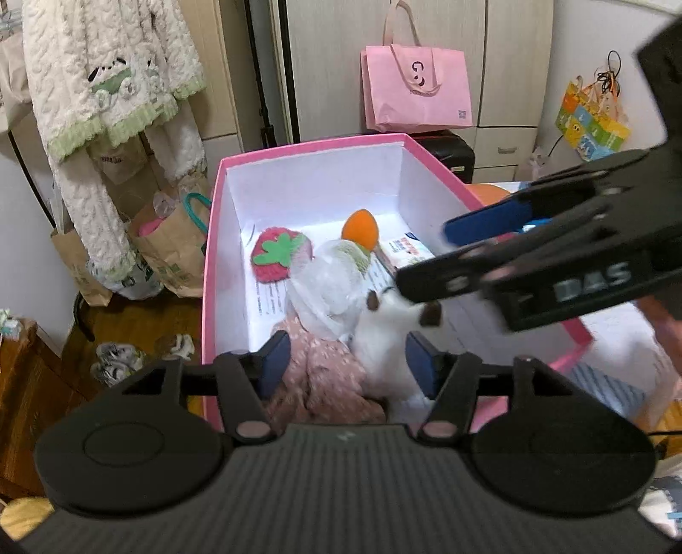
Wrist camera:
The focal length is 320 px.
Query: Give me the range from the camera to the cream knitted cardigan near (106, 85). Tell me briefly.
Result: Estimated at 44.9 centimeters.
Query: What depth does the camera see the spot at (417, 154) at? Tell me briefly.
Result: About 31.5 centimeters from the camera.
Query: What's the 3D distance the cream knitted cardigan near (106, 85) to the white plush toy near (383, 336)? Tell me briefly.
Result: Close to 72.2 centimeters.
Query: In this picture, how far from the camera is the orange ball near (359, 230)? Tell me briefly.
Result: It's about 32.3 centimeters away.
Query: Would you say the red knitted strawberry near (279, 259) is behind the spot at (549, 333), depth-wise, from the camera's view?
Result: yes
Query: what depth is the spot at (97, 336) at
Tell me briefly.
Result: It's roughly 103.5 centimeters from the lens.
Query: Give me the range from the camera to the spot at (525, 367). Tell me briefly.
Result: 8.4 centimeters from the camera.
